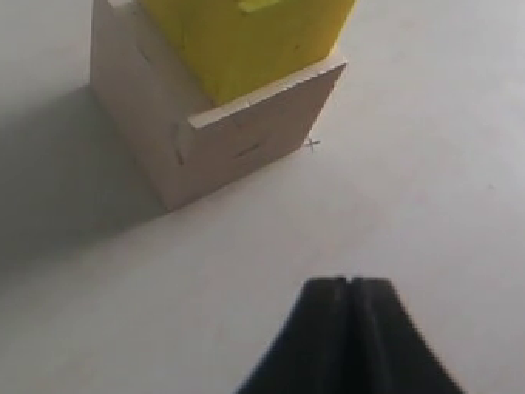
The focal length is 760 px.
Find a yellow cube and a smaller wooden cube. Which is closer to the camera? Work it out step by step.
Yellow cube: pixel (243, 42), depth ≈ 26.9 cm
Smaller wooden cube: pixel (193, 147), depth ≈ 30.8 cm
Comparison: 26.9 < 30.8
Answer: yellow cube
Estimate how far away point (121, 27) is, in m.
0.311
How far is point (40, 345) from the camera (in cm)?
31.6
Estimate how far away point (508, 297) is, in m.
0.392
